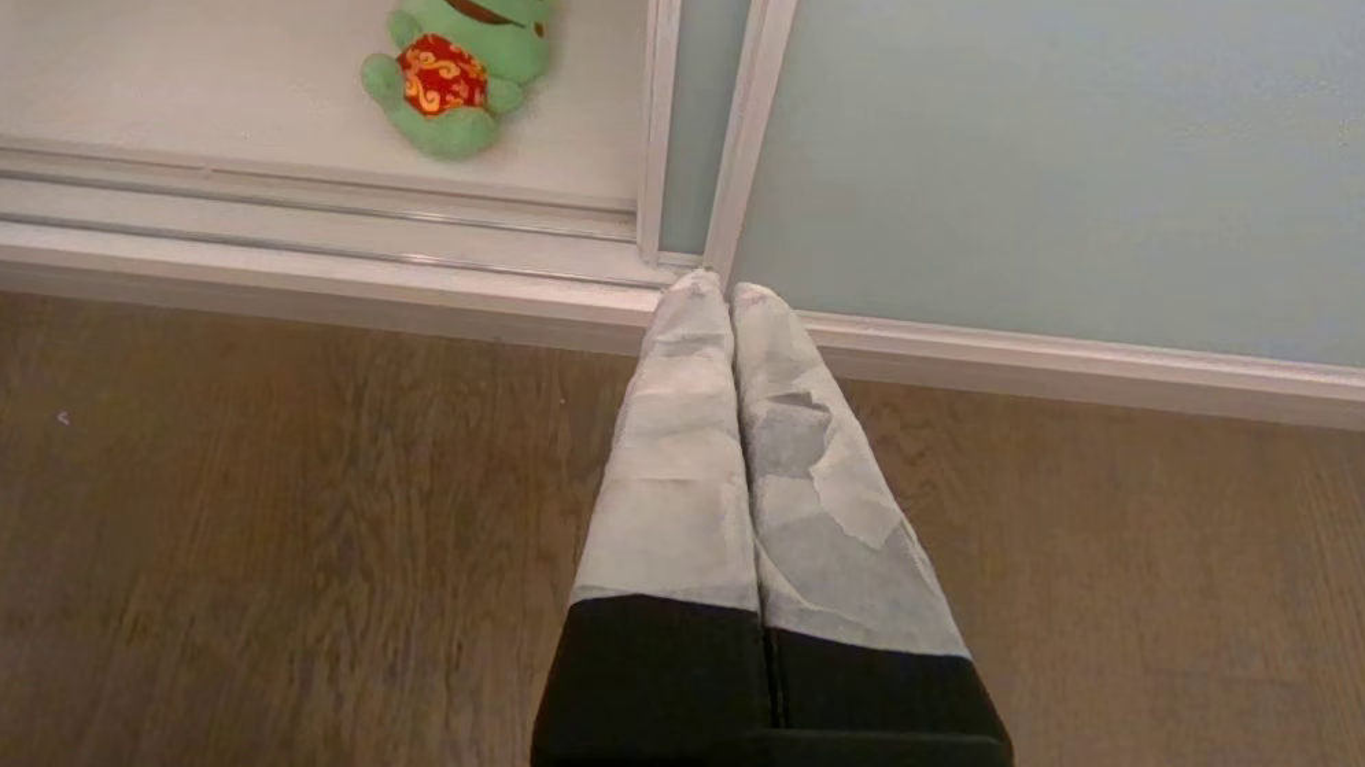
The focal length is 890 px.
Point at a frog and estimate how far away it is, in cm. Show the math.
Location: (468, 25)
Opposite edges: (388, 17), (528, 90)
Size in the image = √((528 − 388)² + (90 − 17)²) = 158 px
Actual size ≈ 12.6 cm
Distance = focal length × actual size / size in the image = 890 × 12.6 / 158 = 71.0 cm
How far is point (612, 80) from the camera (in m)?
0.780
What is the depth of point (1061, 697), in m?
0.665
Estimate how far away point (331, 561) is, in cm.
67.8
